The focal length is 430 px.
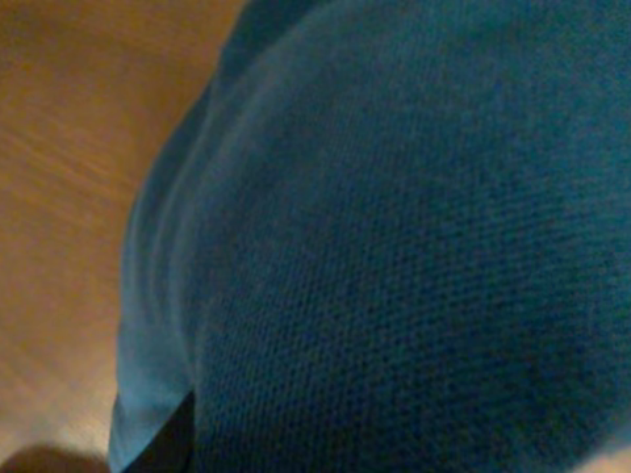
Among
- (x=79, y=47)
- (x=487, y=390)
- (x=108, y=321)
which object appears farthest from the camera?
(x=79, y=47)

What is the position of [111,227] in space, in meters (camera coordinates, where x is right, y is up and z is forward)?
(-0.139, 0.006, 0.280)

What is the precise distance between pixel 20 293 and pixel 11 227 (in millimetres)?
50

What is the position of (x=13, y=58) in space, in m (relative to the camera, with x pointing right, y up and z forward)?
(-0.236, 0.140, 0.313)

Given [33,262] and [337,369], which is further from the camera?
[33,262]

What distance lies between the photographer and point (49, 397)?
0.273m

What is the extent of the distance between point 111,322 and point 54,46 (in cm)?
21.4

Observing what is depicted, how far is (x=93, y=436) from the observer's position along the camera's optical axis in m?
0.264

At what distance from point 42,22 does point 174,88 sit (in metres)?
0.134

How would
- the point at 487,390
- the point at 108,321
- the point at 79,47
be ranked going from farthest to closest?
the point at 79,47
the point at 108,321
the point at 487,390

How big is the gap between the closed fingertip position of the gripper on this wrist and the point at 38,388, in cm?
26.5

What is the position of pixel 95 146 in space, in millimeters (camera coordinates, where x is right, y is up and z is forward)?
(-156, 64, 290)

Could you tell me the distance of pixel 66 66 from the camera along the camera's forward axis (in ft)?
0.994

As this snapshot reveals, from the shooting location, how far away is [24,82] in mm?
309

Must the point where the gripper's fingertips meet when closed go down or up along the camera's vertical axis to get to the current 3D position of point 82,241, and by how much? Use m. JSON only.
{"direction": "up", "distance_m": 0.031}

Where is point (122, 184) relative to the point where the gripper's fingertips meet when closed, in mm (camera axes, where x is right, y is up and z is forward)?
(-123, 70, 188)

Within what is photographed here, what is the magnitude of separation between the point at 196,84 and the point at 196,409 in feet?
0.851

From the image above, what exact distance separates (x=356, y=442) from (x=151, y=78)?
295 mm

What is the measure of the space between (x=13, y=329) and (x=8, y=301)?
20mm

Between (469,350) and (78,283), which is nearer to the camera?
(469,350)

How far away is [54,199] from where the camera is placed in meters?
0.291

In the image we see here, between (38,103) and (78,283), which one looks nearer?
(78,283)

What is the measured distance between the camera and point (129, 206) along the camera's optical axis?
280 millimetres

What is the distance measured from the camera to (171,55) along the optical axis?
0.288 m

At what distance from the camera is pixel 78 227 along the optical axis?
0.285 metres

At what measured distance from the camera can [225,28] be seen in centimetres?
28.3

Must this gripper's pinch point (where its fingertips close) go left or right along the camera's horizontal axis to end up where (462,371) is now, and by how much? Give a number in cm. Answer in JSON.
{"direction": "right", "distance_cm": 2.9}
